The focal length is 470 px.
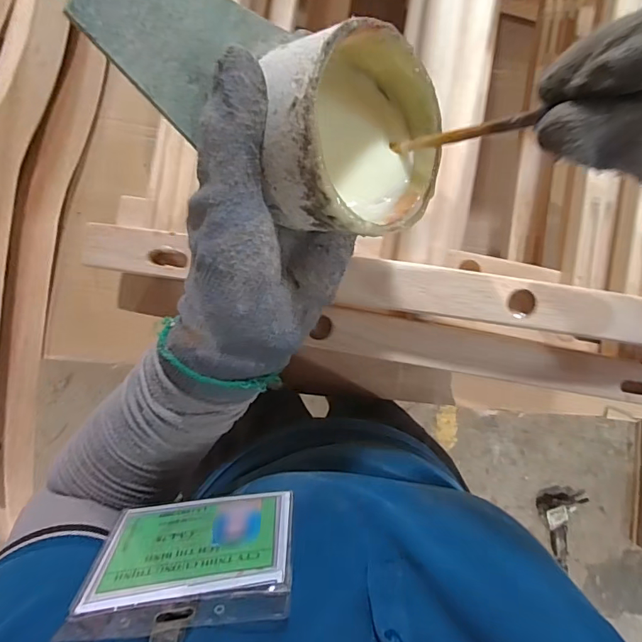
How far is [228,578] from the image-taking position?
22.3cm

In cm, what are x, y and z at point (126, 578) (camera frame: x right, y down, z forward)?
(-9.4, 12.4, 23.2)

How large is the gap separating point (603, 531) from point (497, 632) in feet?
4.872

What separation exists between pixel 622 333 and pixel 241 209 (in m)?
0.256

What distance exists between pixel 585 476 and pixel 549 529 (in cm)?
20.5

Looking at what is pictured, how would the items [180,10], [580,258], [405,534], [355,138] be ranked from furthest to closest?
1. [580,258]
2. [405,534]
3. [355,138]
4. [180,10]

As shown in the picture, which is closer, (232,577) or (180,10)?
(180,10)

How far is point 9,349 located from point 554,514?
140.0 centimetres

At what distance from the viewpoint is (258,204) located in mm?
189

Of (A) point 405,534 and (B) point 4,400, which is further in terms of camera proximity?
(B) point 4,400

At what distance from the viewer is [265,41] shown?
0.198 meters

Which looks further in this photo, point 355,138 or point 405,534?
point 405,534

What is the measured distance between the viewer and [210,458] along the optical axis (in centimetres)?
53.0

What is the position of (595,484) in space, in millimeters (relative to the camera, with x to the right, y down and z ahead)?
(838, 496, 1391)

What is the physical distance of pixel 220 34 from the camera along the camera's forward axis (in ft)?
0.607

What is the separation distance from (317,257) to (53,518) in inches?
8.84

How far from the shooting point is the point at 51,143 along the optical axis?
0.600 meters

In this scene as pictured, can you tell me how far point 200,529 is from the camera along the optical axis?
25.5 cm

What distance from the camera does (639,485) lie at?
134.7cm

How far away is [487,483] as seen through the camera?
1.388m

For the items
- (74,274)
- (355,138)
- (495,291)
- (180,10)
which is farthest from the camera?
(74,274)

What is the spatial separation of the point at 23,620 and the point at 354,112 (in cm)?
27.3

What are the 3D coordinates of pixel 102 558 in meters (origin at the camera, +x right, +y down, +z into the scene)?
(-0.111, 0.121, 0.246)
